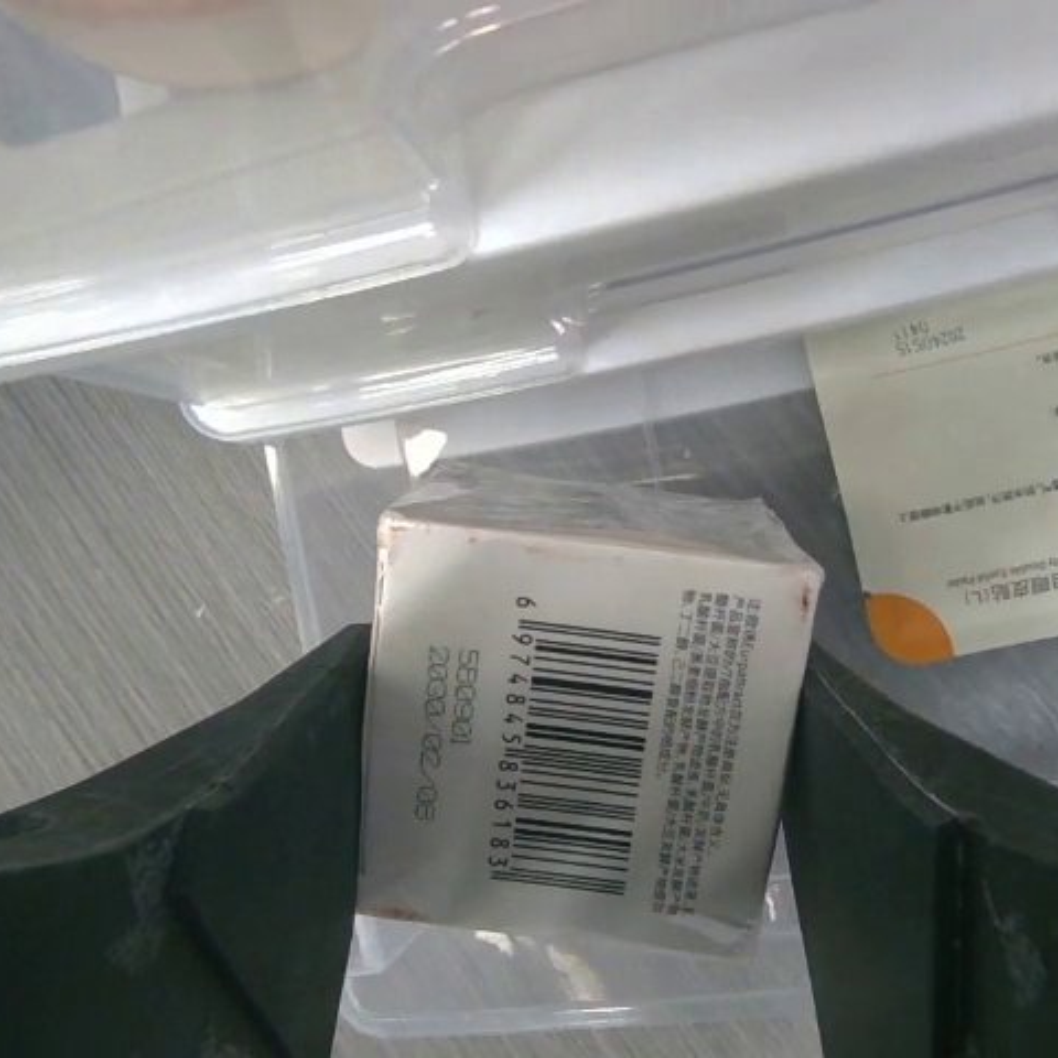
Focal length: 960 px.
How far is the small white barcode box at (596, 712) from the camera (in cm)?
12.3
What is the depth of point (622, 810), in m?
0.12
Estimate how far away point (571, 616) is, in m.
0.12
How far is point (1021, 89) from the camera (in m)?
0.09
